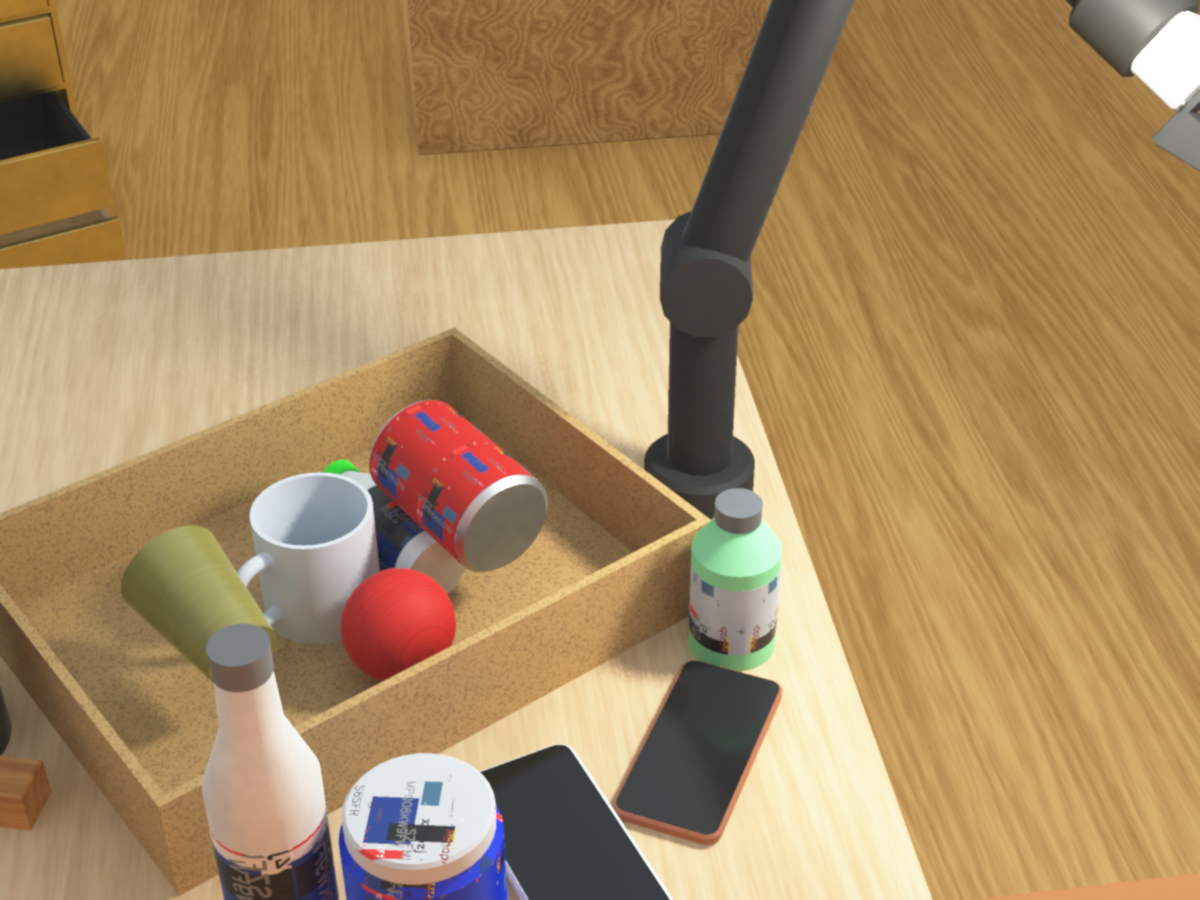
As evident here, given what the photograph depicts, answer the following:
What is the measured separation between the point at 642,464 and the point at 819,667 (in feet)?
0.813

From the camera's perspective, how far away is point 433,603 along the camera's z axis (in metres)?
1.120

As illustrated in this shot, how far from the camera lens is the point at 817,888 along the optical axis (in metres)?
1.019

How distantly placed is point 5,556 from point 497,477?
0.342 metres

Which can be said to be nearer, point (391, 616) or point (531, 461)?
point (391, 616)

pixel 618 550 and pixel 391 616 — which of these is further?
pixel 618 550

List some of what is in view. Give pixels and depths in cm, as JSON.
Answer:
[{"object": "jar", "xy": [422, 833], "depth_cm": 89.4}, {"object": "phone", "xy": [698, 752], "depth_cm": 109.4}]

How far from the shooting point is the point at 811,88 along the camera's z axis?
1.098m

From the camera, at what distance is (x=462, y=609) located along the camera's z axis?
1.209 m

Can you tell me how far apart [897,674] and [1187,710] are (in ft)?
1.053

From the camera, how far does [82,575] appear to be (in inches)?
48.80

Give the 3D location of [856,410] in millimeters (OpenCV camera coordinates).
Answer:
(354, -54, 2449)

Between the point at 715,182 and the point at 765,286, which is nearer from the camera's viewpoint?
the point at 715,182

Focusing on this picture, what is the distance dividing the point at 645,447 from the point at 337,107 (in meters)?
2.022

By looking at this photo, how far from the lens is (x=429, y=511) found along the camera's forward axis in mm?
1151

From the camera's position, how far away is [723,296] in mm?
1171

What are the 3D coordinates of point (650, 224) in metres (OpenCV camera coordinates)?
(0.046, -0.208, 1.635)

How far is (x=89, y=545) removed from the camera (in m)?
1.231
